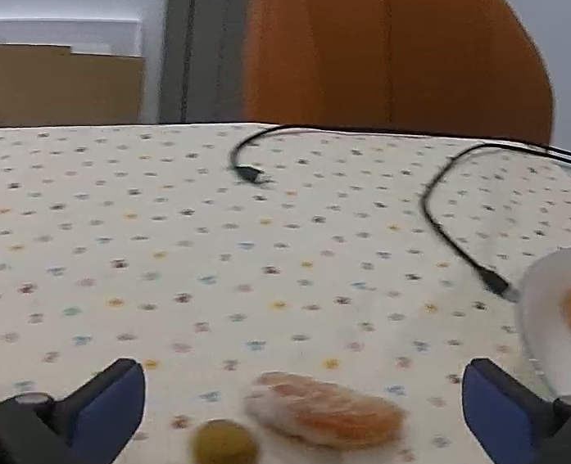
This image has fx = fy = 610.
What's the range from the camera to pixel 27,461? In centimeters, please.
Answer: I'd estimate 7.7 cm.
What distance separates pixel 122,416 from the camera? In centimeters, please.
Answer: Roughly 12.5 cm from the viewpoint.
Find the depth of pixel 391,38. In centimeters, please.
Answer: Estimated at 71.7 cm.
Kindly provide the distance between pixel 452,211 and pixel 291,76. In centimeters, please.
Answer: Straight line: 22.7 cm.
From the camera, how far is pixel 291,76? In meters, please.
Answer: Roughly 0.586 m.
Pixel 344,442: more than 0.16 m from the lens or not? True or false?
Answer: true
